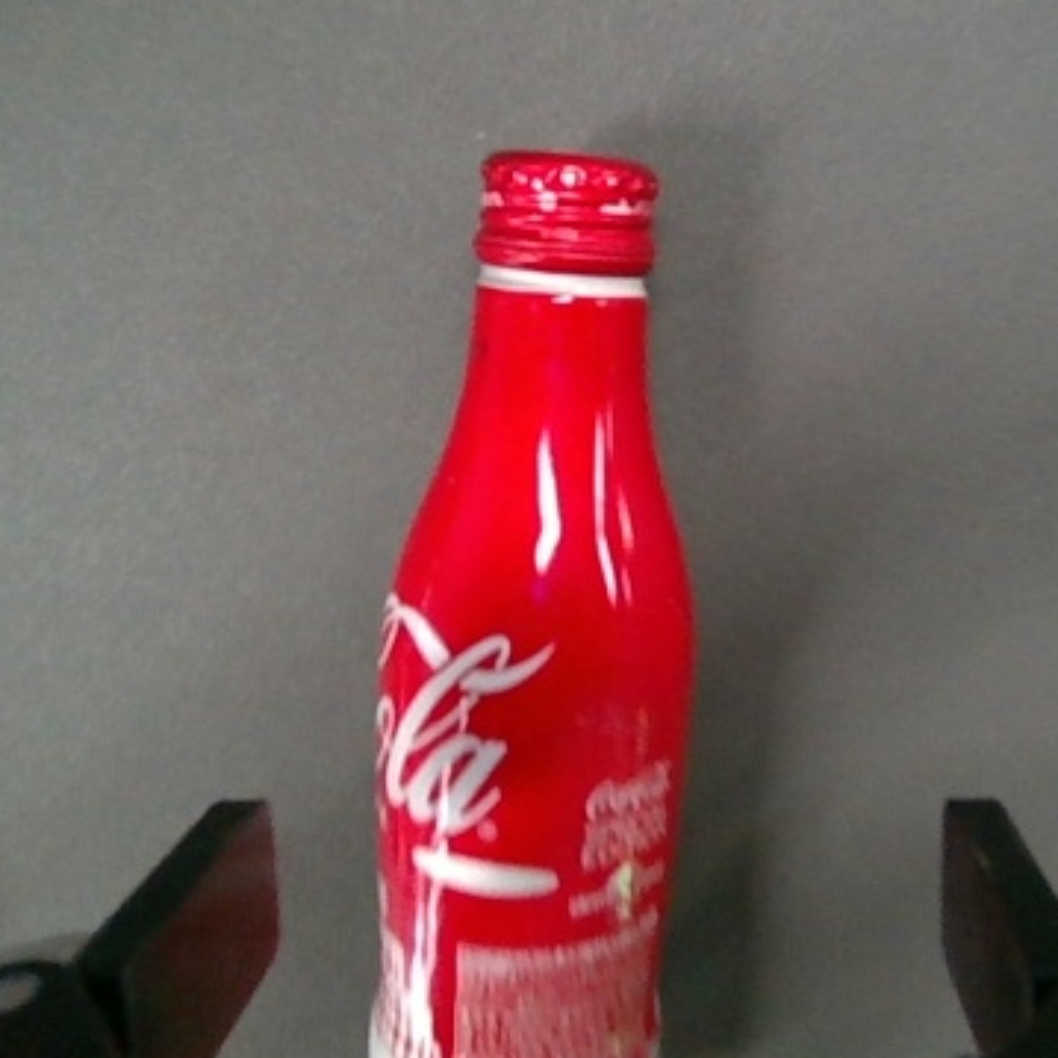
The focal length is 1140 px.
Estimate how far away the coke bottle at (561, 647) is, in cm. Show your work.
Actual span ≈ 4.8 cm
Edges: (383, 643), (692, 650)
Span in the image = √((692 - 383)² + (650 - 643)²) = 309 px
Distance = focal length × actual span / span in the image = 1140 × 4.8 / 309 = 17.7 cm
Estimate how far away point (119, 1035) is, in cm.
10.4
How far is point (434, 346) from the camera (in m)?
0.208
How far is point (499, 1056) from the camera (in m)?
0.176
